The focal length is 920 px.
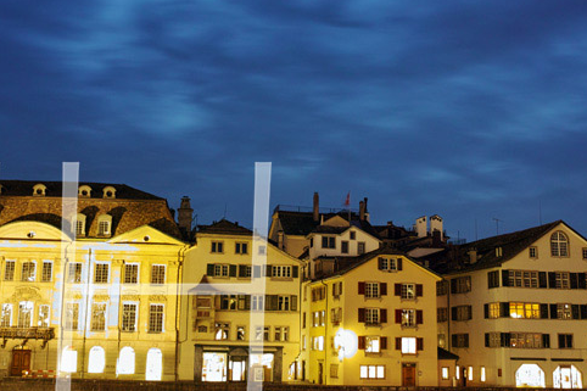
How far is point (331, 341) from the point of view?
79.1 meters

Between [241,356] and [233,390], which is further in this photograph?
[241,356]

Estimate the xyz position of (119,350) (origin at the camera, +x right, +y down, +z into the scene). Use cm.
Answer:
(-1408, 1252, 7537)

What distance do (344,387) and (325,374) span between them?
1264 cm

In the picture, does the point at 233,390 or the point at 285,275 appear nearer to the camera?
the point at 233,390

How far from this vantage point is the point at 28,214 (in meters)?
77.7

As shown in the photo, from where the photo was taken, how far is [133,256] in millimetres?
77090

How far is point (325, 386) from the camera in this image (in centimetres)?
6548

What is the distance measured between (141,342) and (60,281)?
8.35 meters

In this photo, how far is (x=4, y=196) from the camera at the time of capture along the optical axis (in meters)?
79.4

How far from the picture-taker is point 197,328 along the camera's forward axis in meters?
77.4

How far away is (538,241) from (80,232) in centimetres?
3877

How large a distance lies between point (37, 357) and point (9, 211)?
41.8 ft

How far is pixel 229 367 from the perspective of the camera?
78.2 meters

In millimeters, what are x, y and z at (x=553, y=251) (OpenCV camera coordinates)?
(22305, 4789, 80125)

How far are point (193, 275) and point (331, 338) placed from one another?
42.3 ft

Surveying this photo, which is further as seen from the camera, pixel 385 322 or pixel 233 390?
pixel 385 322

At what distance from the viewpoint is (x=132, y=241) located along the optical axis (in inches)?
3025

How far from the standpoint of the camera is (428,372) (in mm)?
78967

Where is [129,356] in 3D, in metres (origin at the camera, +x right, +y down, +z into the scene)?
(-13.31, 13.04, 75.54)

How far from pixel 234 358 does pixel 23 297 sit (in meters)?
18.1
